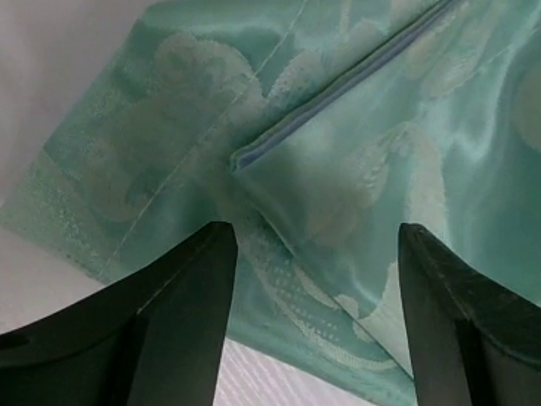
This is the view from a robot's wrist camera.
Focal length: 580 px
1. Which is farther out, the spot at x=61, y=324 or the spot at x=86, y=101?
the spot at x=86, y=101
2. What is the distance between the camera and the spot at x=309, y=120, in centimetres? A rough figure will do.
14 centimeters
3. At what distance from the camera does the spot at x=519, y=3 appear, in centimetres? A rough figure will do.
15 centimeters
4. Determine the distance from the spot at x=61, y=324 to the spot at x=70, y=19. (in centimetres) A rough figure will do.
9 centimeters
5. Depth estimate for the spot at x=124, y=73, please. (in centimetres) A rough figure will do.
13 centimeters
